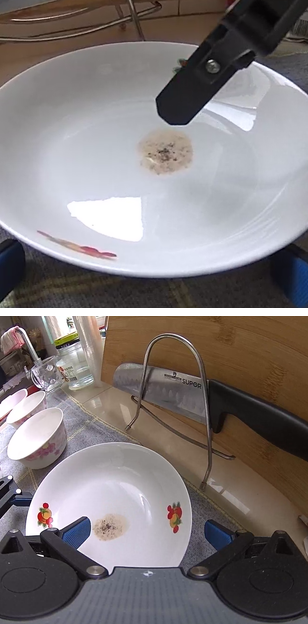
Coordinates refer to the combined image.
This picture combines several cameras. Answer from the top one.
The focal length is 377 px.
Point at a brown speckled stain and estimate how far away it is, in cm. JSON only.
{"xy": [164, 152], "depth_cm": 20.2}
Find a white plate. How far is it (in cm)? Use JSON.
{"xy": [253, 179], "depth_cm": 18.1}
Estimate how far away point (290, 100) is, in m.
0.202
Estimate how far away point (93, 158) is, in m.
0.198
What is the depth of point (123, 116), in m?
0.226
